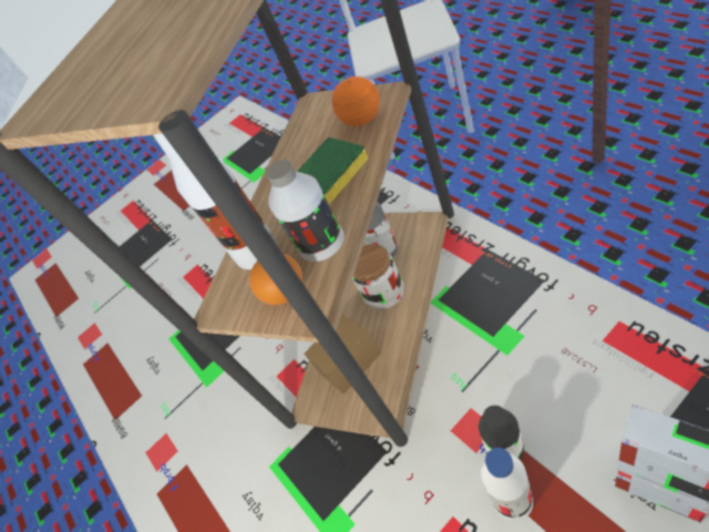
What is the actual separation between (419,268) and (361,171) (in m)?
0.305

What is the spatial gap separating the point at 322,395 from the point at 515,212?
1.472m

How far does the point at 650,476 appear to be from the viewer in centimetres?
60.4

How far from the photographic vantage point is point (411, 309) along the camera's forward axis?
3.090ft

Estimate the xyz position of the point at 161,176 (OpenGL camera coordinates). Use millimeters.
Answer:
(-526, 243, -1473)

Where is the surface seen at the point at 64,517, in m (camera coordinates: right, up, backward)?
(-1.045, -0.905, -1.954)

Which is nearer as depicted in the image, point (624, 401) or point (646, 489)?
point (646, 489)

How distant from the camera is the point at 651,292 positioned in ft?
5.753

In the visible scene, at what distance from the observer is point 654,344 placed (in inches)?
30.86

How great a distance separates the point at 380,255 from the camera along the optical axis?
0.904 m

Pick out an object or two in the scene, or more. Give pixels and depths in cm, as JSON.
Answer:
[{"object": "bottle", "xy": [501, 430], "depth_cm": 67.8}, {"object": "sponge", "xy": [334, 165], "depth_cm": 72.5}, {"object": "jar", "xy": [378, 277], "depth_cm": 89.2}, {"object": "box", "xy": [355, 345], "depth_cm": 84.9}]

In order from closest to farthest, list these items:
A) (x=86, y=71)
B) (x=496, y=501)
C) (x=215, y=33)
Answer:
(x=215, y=33) → (x=86, y=71) → (x=496, y=501)

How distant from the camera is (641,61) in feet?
7.900

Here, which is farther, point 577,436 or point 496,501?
point 577,436

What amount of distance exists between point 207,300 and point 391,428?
30.9cm

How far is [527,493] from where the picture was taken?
2.149 ft

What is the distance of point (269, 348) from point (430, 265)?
33.3 cm

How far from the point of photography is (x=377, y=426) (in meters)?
0.834
